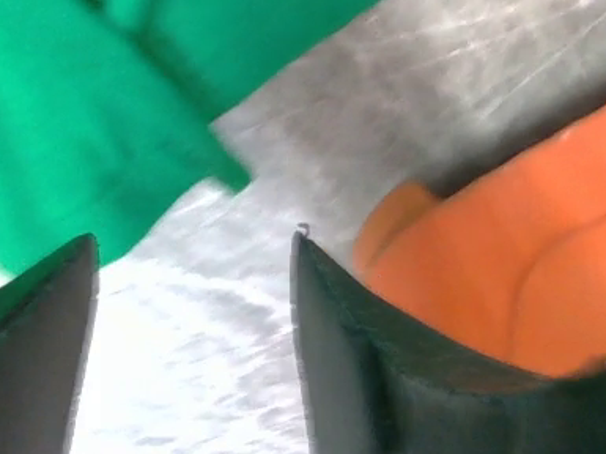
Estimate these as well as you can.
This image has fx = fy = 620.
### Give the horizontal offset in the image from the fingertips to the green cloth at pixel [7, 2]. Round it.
0.05 m left

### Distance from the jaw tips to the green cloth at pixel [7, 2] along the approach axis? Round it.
0.06 m

